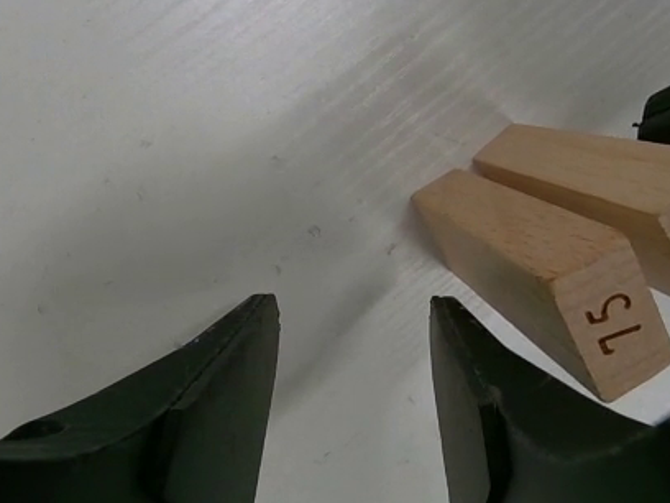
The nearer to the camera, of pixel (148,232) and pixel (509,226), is pixel (509,226).
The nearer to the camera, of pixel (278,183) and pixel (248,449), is pixel (248,449).
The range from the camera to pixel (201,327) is 16.1 cm.
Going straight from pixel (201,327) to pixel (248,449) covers 4.6 cm.
